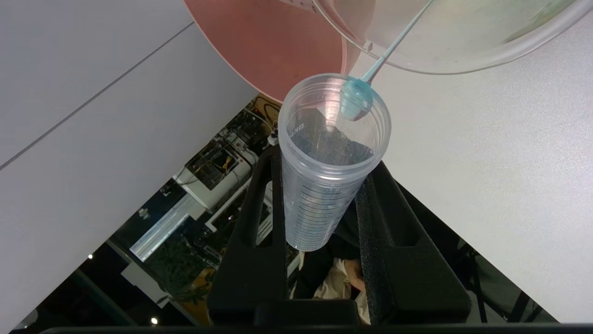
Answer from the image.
Query: What distance separates pixel (215,85) from the camera?
Result: Approx. 558 millimetres.
Query: Find the distance between pixel (139,181) and the camera.
Result: Approx. 583 millimetres.
Query: Pixel (52,253) is it farther from camera than pixel (324,66)? True or false?
Result: True.
Query: Compared with pixel (498,159), is pixel (154,19) farther from the camera? True or false?
Result: True.
